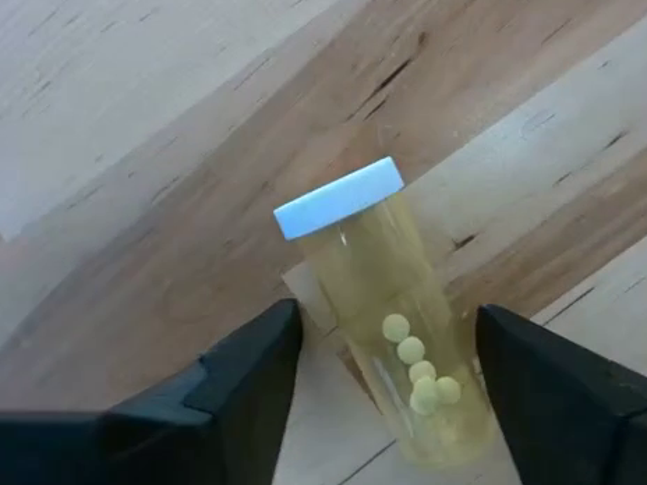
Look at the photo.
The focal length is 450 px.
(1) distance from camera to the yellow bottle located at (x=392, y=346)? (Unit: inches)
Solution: Roughly 4 inches.
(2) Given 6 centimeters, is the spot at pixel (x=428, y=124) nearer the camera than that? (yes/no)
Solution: No.
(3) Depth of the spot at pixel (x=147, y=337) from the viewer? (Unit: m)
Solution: Roughly 0.10 meters.
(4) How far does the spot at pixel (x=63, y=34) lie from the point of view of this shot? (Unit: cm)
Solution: Roughly 10 centimeters.
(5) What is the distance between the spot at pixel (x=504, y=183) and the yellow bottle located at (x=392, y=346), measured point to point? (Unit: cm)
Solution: Roughly 4 centimeters.
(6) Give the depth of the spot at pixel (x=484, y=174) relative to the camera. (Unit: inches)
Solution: Roughly 4 inches.
